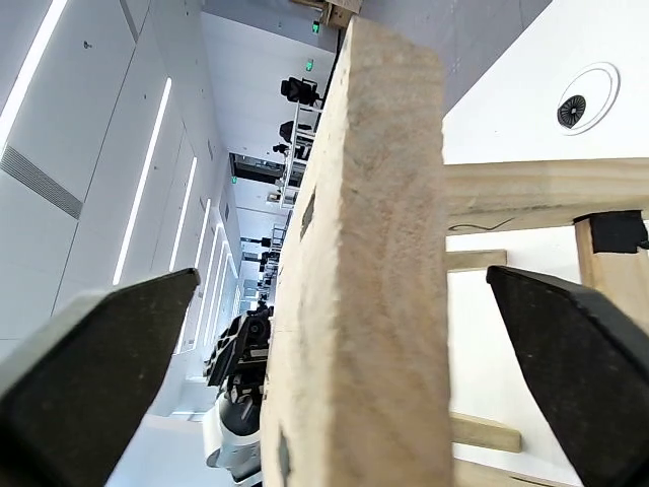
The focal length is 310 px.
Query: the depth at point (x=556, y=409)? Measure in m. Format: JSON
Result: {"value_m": 0.069}
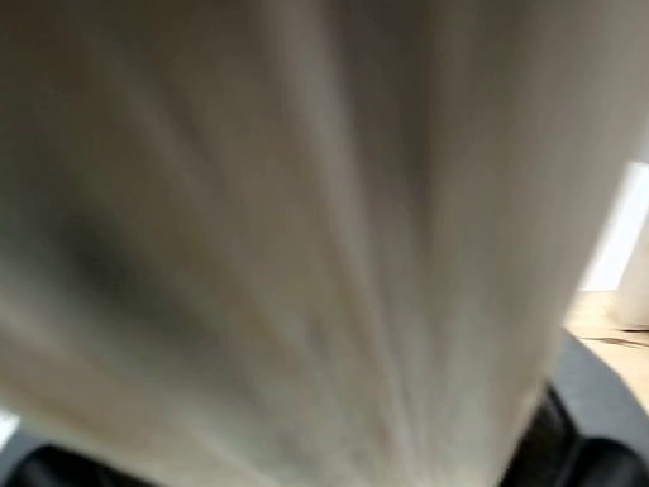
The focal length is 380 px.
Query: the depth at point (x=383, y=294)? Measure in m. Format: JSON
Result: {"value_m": 0.075}
